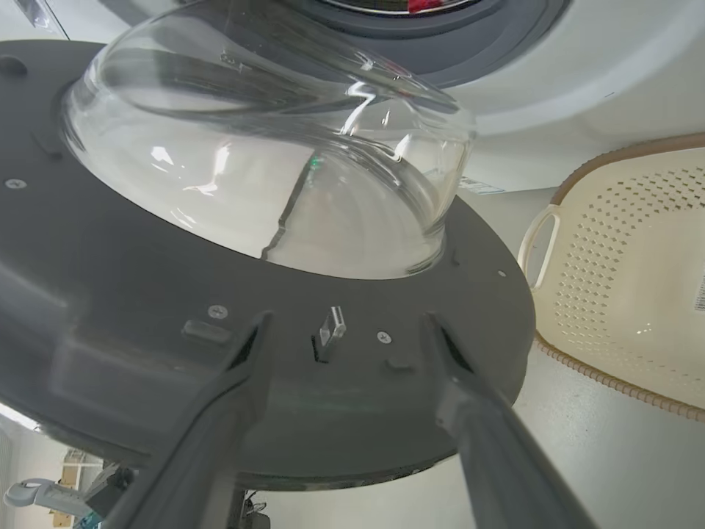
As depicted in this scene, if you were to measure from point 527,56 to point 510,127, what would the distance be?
118mm

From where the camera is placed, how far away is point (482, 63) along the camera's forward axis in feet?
1.259

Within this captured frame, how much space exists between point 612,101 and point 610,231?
0.144 meters

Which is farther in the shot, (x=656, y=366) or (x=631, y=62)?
(x=656, y=366)

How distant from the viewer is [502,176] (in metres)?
0.639

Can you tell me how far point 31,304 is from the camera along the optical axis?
0.117 metres

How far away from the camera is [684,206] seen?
403 millimetres

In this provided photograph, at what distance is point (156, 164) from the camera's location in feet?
0.595

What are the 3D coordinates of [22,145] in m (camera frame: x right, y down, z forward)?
(-0.154, -0.056, 0.162)

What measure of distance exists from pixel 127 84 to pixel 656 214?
0.510 metres

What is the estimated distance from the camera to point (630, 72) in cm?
32.1

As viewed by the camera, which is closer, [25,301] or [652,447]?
[25,301]

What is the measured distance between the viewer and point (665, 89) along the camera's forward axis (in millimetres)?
319

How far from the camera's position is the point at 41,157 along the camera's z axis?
0.162 metres

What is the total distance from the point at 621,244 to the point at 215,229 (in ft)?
1.470

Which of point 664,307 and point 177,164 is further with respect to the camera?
point 664,307

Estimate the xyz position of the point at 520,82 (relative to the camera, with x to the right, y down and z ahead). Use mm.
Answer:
(171, -185, 386)
